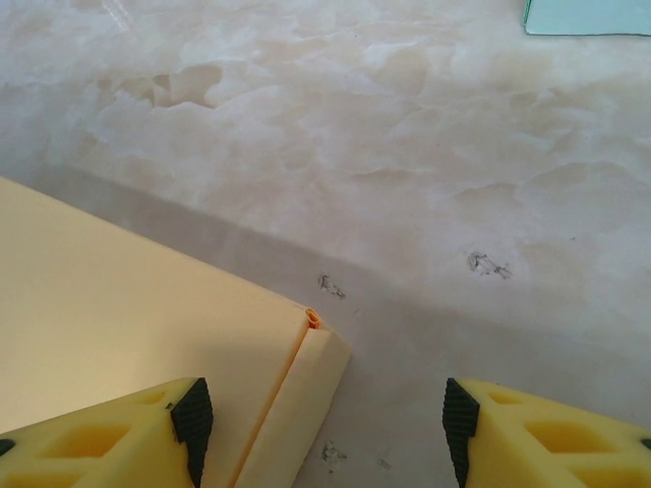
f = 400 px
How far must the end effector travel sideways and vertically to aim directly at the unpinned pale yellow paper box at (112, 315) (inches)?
2.3 inches left / 0.3 inches up
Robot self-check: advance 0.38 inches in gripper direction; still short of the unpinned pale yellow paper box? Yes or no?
Yes
